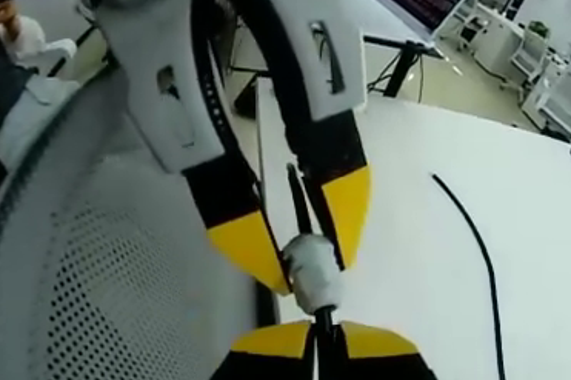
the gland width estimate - 0.8 in
